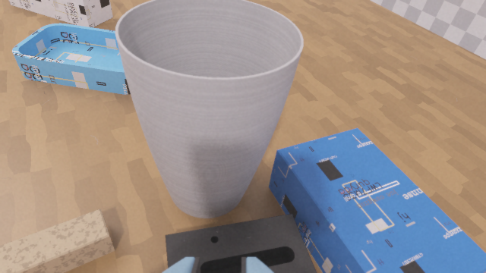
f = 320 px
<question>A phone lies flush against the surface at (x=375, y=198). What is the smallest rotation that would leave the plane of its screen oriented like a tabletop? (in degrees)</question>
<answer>0°</answer>
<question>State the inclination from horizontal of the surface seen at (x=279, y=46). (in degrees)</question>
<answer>86°</answer>
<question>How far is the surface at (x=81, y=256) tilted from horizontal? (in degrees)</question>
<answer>90°</answer>
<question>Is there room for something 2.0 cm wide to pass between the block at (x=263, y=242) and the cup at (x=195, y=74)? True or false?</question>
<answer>false</answer>
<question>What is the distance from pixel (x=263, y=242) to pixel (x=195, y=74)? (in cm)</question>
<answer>10.8 cm</answer>
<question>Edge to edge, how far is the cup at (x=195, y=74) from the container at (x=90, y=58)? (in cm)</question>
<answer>9.3 cm</answer>
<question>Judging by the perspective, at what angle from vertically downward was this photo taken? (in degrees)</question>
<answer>47°</answer>
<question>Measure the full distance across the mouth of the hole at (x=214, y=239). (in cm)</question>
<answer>0.4 cm</answer>
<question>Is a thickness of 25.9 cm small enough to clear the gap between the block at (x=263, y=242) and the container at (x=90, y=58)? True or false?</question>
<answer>false</answer>
